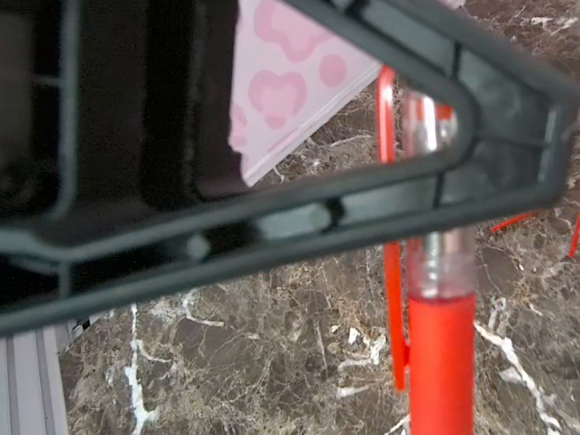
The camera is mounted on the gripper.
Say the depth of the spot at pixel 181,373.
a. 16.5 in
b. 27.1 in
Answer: a.
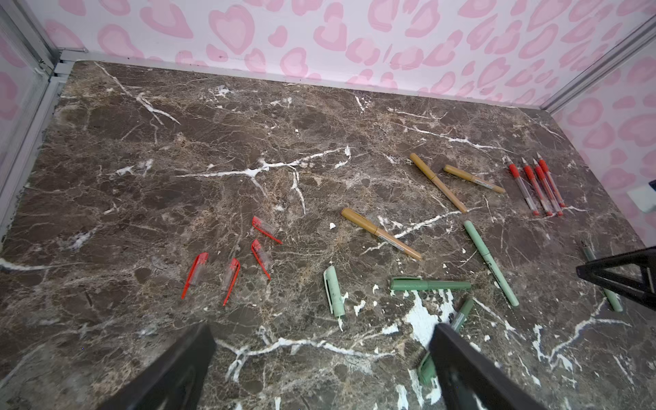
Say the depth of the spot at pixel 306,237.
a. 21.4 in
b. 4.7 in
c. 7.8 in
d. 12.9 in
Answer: d.
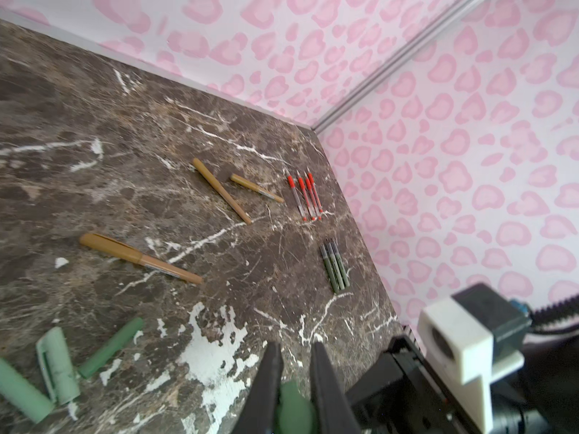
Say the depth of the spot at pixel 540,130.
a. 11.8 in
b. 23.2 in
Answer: b.
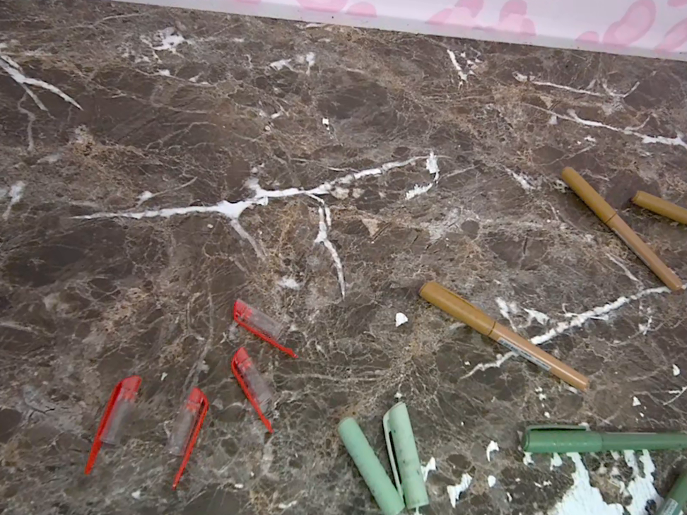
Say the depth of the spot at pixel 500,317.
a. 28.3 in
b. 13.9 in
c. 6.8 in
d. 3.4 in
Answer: b.
